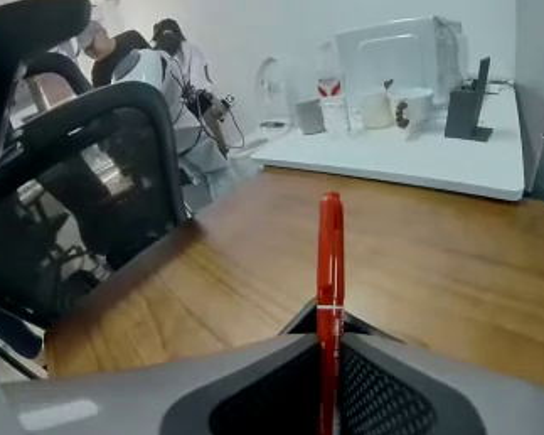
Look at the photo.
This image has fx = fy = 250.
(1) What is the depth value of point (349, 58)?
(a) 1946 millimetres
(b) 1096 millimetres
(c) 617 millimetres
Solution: c
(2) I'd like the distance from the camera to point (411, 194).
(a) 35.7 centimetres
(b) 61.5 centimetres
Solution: a
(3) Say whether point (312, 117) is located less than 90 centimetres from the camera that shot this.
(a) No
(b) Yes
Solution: b
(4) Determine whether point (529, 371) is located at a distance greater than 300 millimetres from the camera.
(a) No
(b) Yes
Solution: a
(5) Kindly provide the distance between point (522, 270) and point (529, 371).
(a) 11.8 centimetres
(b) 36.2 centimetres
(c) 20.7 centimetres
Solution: a
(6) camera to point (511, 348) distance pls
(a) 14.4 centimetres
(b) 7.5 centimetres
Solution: a
